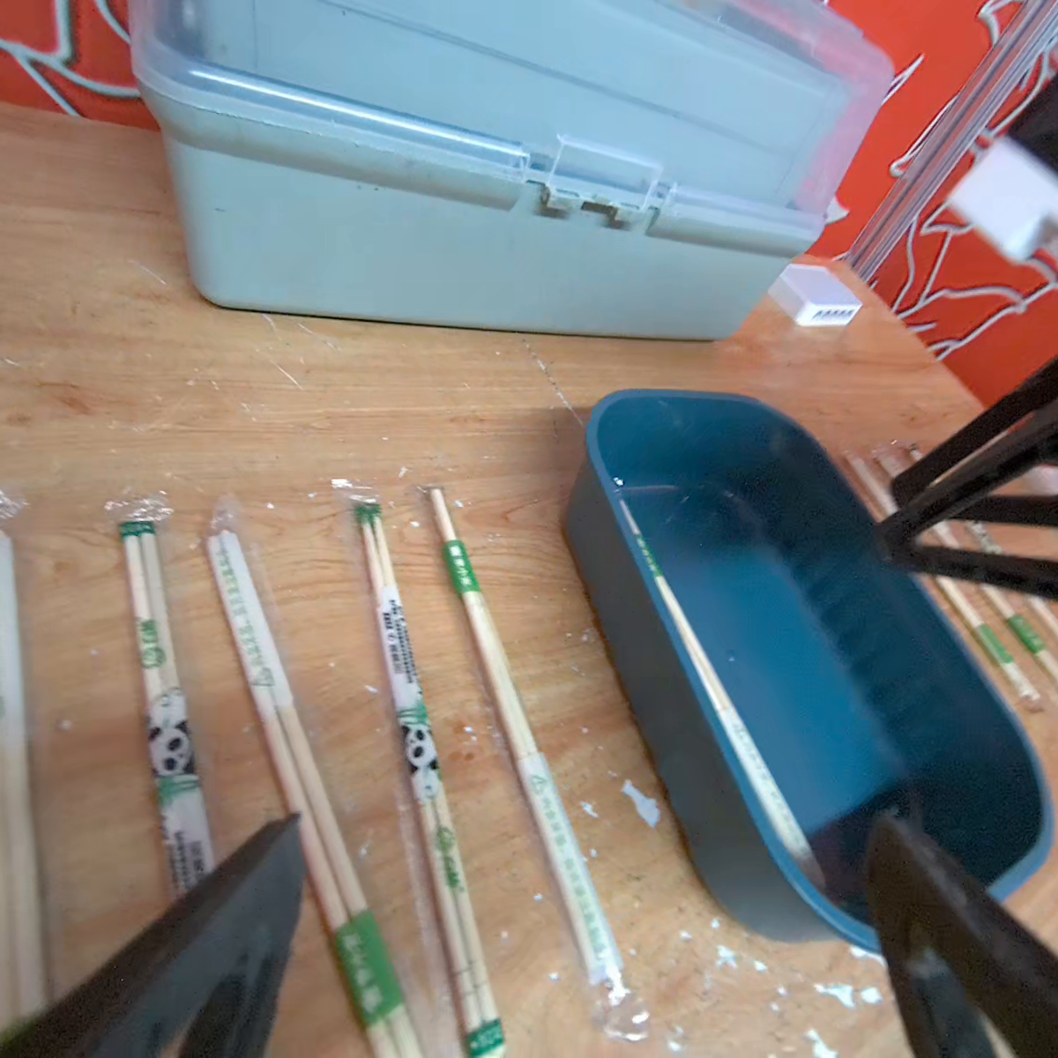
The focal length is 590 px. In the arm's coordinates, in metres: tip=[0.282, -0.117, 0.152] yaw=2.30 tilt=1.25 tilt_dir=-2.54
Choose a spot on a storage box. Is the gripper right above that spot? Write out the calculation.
Storage box: pixel (579, 167)
Where the gripper would land: (429, 978)
Offset right in the image ≈ 0.003 m
Offset up in the image ≈ 0.318 m
Image right, in the arm's axes = (cos(yaw), sin(yaw)) = (cos(2.30), sin(2.30)) = (-0.666, 0.746)
Image up, in the arm's axes = (-sin(yaw), cos(yaw)) = (-0.746, -0.666)
Move = offset right × image right + offset up × image up = 0.003 × (-0.666, 0.746) + 0.318 × (-0.746, -0.666) = (-0.239, -0.210) m
Target = tip + move = (0.282, -0.117) + (-0.239, -0.210) = (0.043, -0.327) m
Length of the move = √((-0.239)² + (-0.210)²) = 0.318 m
Lined up (within 0.02 m)? 0.318 ≥ 0.02, so no
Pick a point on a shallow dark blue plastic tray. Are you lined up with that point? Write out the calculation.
Shallow dark blue plastic tray: pixel (873, 711)
Where the gripper would land: (429, 978)
Offset right in the image ≈ 0.216 m
Offset up in the image ≈ 0.118 m
Image right, in the arm's axes = (cos(yaw), sin(yaw)) = (cos(2.30), sin(2.30)) = (-0.666, 0.746)
Image up, in the arm's axes = (-sin(yaw), cos(yaw)) = (-0.746, -0.666)
Move = offset right × image right + offset up × image up = 0.216 × (-0.666, 0.746) + 0.118 × (-0.746, -0.666) = (-0.232, 0.083) m
Target = tip + move = (0.282, -0.117) + (-0.232, 0.083) = (0.050, -0.034) m
Length of the move = √((-0.232)² + 0.083²) = 0.246 m
Lined up (within 0.02 m)? 0.246 ≥ 0.02, so no
